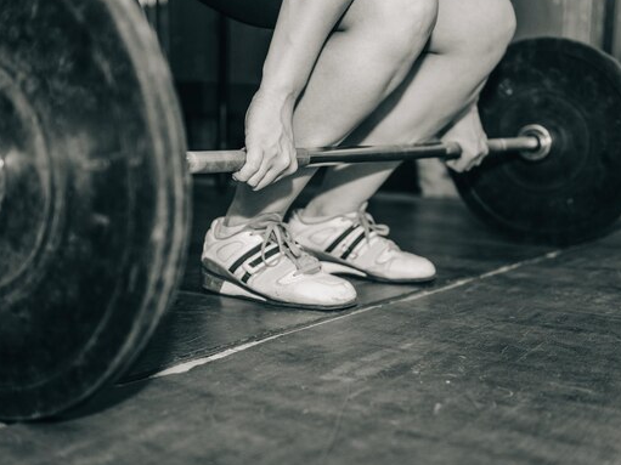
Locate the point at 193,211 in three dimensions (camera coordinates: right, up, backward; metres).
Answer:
(-0.37, 0.07, -2.60)

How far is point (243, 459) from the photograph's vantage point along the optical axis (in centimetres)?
73

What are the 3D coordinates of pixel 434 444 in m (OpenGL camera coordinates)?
(0.12, -0.20, -0.77)

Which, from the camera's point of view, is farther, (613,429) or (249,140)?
(249,140)

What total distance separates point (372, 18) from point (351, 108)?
0.15 metres

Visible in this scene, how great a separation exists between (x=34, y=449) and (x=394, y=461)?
328mm

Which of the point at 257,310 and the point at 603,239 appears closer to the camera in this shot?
the point at 257,310

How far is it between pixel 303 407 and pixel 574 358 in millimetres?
410

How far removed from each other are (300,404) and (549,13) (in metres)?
2.46

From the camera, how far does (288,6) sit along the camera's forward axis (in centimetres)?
115

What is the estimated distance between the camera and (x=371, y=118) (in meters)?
1.62

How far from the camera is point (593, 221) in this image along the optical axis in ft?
6.44

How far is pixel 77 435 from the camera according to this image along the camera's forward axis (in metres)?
0.78

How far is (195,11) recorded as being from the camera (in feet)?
13.3

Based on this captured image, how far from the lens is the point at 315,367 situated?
1.01 m

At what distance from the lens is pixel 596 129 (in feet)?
6.39

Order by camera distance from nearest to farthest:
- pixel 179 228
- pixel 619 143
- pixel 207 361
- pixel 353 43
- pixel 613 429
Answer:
pixel 179 228 → pixel 613 429 → pixel 207 361 → pixel 353 43 → pixel 619 143

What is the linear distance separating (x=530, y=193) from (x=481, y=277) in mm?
485

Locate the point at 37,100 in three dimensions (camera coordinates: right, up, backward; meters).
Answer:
(-0.24, 0.12, -0.72)

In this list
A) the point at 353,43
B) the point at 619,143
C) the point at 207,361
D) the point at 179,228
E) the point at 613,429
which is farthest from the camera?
the point at 619,143

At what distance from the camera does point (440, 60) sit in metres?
1.59

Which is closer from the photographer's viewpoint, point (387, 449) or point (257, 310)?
point (387, 449)

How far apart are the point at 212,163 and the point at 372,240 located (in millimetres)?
645
